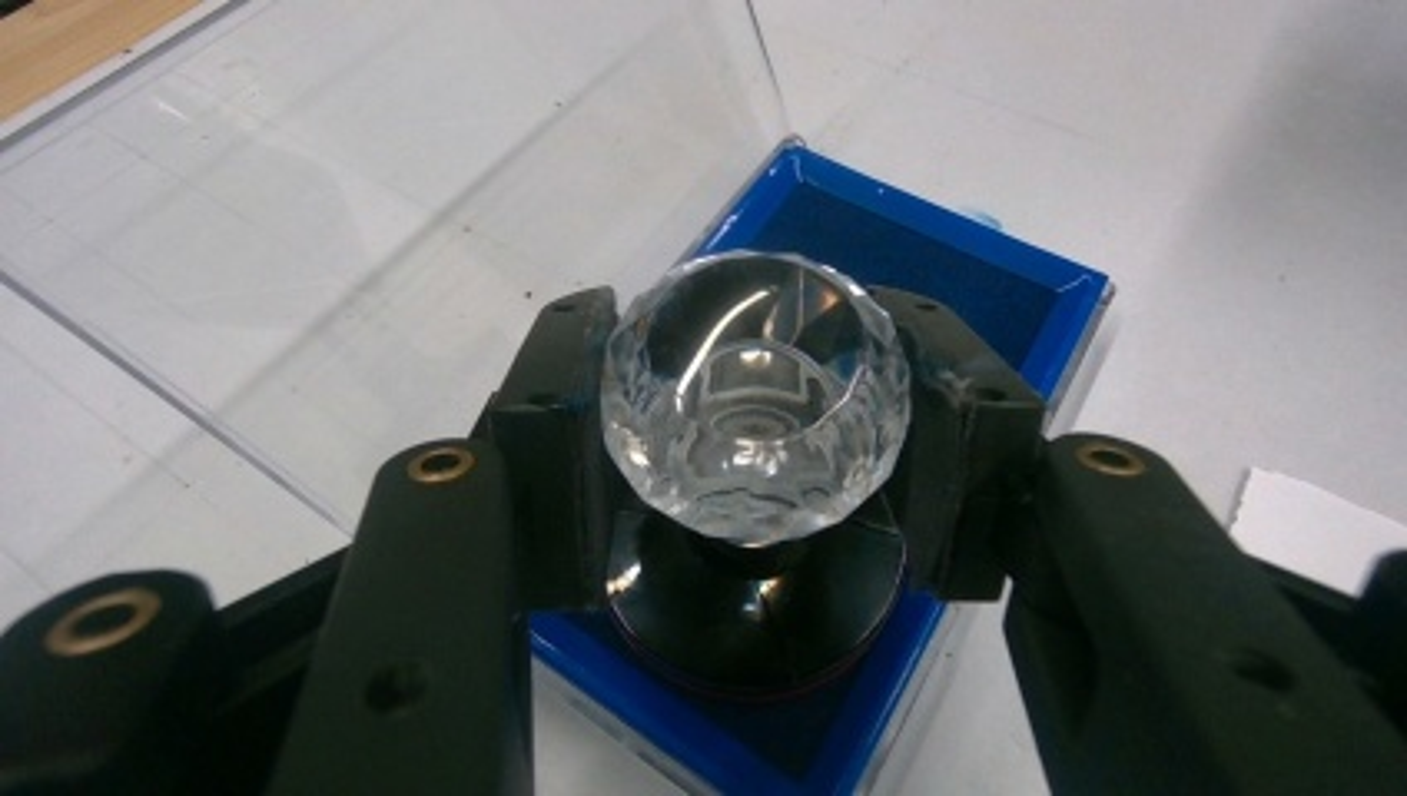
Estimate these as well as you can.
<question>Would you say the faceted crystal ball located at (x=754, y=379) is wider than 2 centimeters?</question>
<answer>yes</answer>
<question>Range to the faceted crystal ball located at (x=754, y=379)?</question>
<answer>roughly 0.089 meters</answer>
